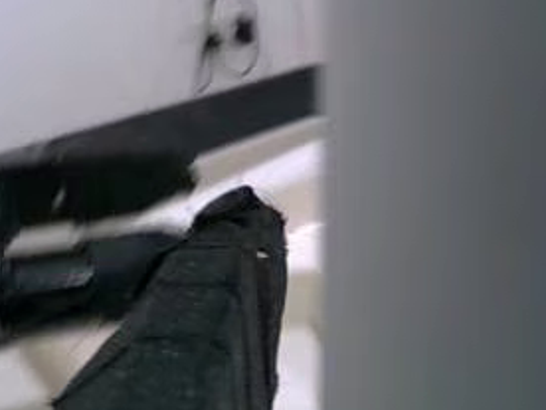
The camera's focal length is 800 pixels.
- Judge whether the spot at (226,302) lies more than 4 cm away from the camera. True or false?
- True.
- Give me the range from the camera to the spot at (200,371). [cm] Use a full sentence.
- In this image, the depth of the spot at (200,371) is roughly 7.1 cm.
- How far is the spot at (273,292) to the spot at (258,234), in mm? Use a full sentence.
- Taking depth into account, the spot at (273,292) and the spot at (258,234) are 7 mm apart.
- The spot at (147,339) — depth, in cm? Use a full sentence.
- The distance between the lens and the spot at (147,339) is 7.5 cm.
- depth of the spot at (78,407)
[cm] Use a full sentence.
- The spot at (78,407) has a depth from the camera of 7.1 cm.
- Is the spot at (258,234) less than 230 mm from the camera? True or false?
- True.
